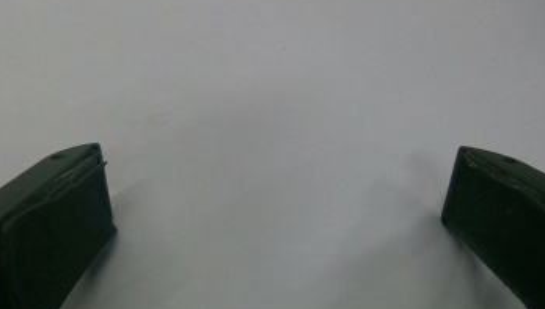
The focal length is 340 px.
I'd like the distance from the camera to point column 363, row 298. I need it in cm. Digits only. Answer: 10.0
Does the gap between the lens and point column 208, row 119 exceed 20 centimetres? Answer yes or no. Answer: no
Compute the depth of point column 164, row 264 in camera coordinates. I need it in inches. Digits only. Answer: 4.0
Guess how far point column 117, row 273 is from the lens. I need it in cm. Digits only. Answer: 9.9
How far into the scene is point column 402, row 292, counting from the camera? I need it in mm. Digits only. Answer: 102
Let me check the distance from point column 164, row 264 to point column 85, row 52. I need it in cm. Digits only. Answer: 9.4
